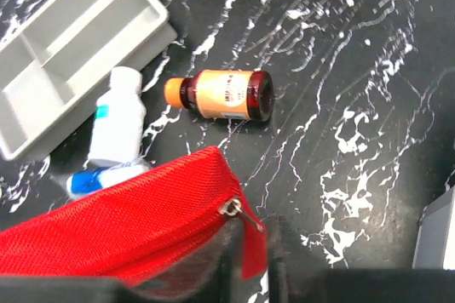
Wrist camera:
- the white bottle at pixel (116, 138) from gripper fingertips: 23.1 cm.
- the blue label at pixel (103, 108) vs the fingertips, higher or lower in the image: Higher.
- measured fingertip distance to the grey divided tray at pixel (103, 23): 35.6 cm.
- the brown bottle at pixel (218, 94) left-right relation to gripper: Left.
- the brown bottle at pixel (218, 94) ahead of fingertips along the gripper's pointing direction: 16.6 cm.
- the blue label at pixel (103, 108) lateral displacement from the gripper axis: 15.3 cm to the left.
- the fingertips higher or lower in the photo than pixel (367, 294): Higher.
